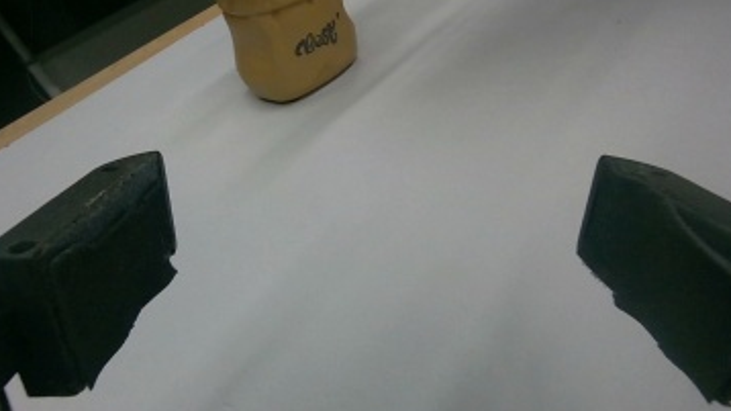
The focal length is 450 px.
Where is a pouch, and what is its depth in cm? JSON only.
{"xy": [288, 21], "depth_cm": 25.9}
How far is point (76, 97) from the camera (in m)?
0.404
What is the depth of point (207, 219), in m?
0.230
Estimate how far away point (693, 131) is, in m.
0.196
